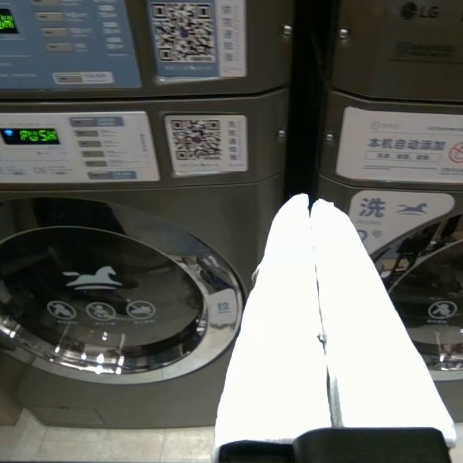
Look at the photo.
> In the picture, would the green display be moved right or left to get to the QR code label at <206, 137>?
right
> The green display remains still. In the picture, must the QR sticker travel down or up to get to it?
down
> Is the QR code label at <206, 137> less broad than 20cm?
yes
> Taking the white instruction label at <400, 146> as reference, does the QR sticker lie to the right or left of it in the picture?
left
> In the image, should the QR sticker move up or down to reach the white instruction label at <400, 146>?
down
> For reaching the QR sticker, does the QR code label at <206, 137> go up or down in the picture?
up
